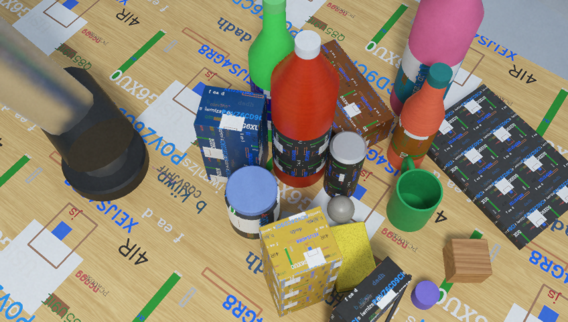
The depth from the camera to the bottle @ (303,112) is 27 in.
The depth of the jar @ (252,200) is 30 in.
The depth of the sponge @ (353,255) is 32 in.
